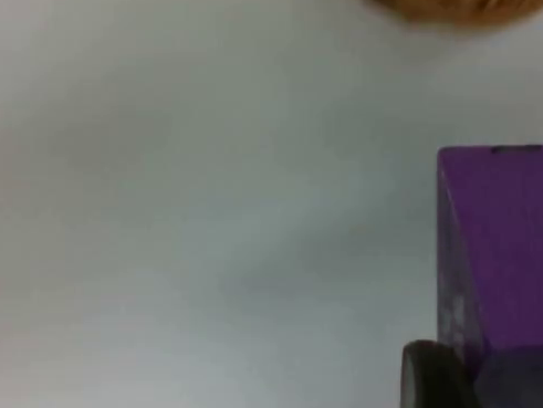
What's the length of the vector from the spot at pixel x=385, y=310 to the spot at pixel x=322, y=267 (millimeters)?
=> 41mm.
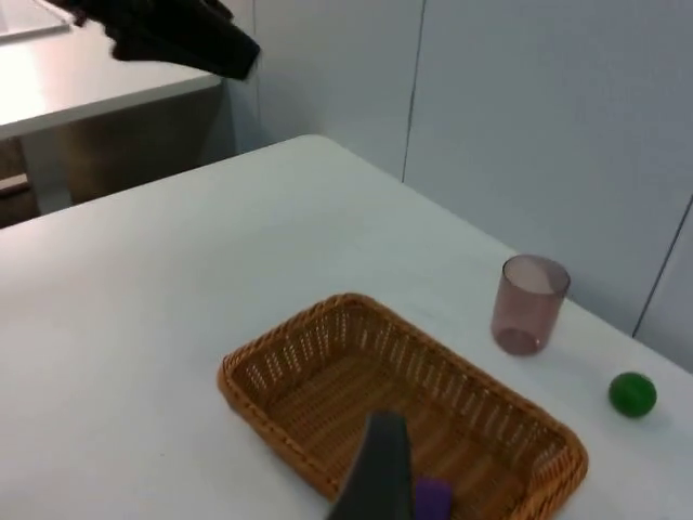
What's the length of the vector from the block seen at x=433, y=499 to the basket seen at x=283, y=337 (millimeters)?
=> 211mm.
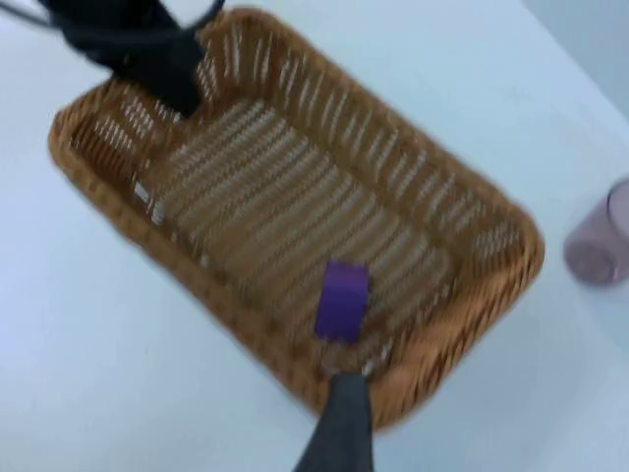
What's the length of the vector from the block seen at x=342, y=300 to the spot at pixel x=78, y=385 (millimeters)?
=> 216mm.
